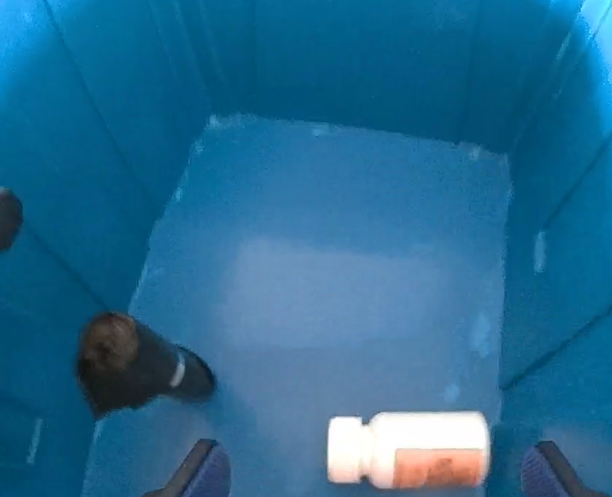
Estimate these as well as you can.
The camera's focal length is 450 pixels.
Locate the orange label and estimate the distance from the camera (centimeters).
x=408, y=458, 24.3 cm
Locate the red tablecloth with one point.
not in the image
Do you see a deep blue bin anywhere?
yes
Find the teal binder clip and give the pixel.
not found
